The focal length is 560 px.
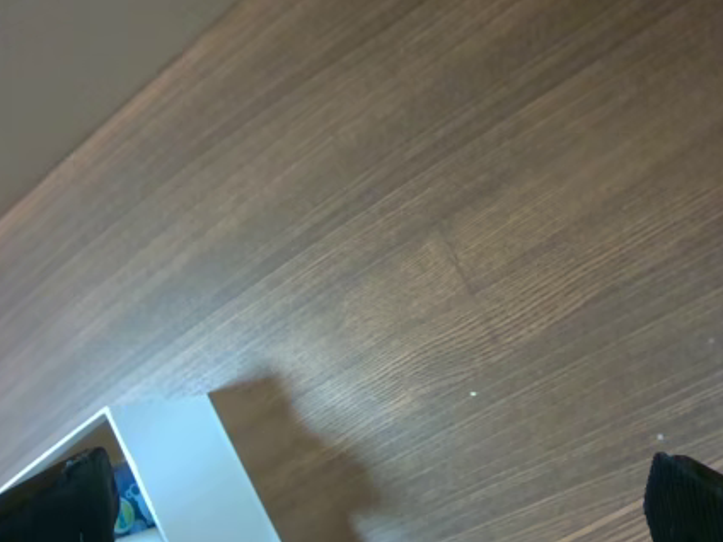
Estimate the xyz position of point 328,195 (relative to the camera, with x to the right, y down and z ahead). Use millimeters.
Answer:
(-26, -61, 447)

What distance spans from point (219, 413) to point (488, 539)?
0.231 metres

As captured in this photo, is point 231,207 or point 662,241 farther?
point 231,207

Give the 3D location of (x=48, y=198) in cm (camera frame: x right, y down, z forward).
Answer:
(-31.1, -7.2, 56.9)

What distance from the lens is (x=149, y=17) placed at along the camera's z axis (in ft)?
1.570

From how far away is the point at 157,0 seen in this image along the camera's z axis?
46.8 cm

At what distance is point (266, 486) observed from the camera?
434mm

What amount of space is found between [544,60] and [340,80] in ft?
0.534

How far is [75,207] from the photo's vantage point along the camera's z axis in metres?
0.553

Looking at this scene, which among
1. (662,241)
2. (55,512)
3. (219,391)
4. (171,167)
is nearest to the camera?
(55,512)

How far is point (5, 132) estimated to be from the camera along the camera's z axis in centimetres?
50.7

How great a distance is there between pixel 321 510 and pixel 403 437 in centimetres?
8.6

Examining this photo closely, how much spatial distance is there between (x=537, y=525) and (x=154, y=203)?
413 millimetres

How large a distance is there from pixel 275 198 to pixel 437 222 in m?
0.142

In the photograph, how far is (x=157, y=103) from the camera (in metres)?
0.530

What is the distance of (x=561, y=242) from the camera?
0.371 m

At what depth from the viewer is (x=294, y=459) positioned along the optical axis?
1.404ft

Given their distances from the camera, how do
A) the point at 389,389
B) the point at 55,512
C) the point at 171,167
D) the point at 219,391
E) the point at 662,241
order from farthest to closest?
1. the point at 171,167
2. the point at 219,391
3. the point at 389,389
4. the point at 662,241
5. the point at 55,512

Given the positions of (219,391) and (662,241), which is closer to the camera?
(662,241)

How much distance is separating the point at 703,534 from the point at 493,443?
307 mm

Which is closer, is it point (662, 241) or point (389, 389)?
point (662, 241)

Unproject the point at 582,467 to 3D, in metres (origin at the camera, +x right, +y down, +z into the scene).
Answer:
(0.143, 0.127, 0.348)

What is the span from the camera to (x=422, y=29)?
1.421 feet
